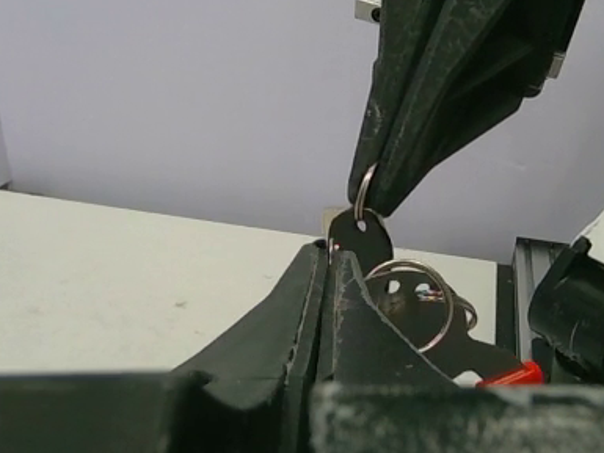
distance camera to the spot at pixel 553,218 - 74.6 cm
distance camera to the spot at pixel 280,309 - 10.4 cm
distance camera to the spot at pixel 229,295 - 66.6 cm
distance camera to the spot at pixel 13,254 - 73.7 cm
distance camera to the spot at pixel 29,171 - 93.4 cm
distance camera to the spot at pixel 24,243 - 75.9 cm
